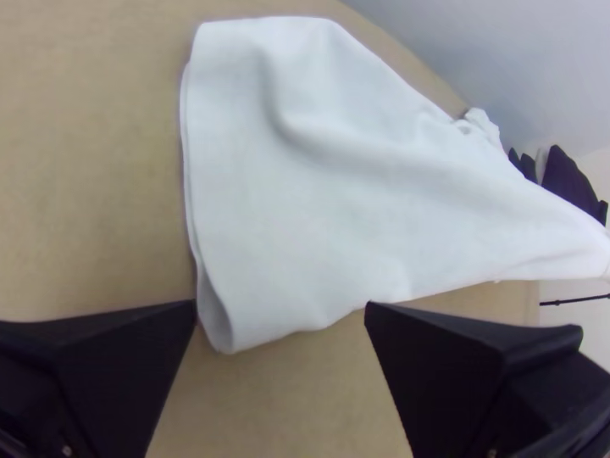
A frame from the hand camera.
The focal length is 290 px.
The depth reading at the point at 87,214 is 10.7 cm.
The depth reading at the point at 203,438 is 11.7 cm.
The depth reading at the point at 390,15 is 39.2 cm.
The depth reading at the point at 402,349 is 8.1 cm.
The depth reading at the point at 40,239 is 9.1 cm.
